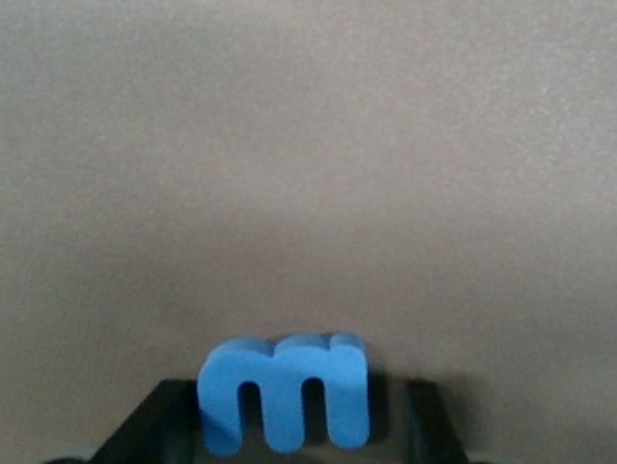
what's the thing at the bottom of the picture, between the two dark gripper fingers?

a blue letter m

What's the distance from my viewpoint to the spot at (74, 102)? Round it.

14 centimetres

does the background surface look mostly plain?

yes, it does

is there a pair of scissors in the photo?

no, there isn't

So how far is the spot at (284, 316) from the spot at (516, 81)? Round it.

7 centimetres

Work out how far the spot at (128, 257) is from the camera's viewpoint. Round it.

15 centimetres

